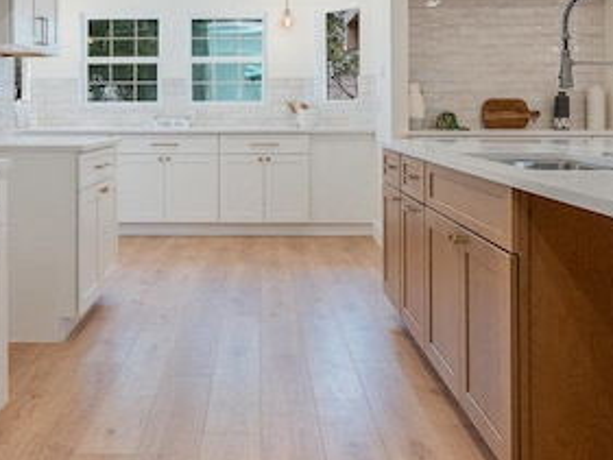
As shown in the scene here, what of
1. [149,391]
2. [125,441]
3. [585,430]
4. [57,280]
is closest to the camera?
[585,430]

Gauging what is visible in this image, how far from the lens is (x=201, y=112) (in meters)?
6.76

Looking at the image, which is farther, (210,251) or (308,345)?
(210,251)

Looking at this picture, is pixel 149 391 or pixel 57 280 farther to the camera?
pixel 57 280

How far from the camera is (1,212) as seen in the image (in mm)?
2154

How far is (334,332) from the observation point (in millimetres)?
3550

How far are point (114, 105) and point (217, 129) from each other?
125 cm

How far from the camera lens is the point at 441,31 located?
578 centimetres

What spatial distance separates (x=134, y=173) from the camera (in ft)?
20.0

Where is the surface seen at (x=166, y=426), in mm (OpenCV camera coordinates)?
(-470, 642, 2444)

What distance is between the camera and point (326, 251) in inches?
223

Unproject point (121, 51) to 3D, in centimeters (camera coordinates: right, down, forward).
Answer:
(-179, -172, 662)

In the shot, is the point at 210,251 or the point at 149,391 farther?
the point at 210,251

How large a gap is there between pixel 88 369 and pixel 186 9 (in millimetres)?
4527

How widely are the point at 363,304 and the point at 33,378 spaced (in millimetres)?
1872

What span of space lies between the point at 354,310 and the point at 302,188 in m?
2.38

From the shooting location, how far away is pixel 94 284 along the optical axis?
363 centimetres

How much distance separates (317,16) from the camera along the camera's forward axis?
6641 mm

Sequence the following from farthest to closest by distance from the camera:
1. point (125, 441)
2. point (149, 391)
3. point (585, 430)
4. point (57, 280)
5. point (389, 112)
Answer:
point (389, 112), point (57, 280), point (149, 391), point (125, 441), point (585, 430)

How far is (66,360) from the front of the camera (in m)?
3.06

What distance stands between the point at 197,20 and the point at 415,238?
4378 millimetres

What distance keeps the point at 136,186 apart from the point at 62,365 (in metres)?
3.27

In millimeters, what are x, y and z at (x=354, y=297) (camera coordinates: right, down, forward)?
(262, 374, 4243)
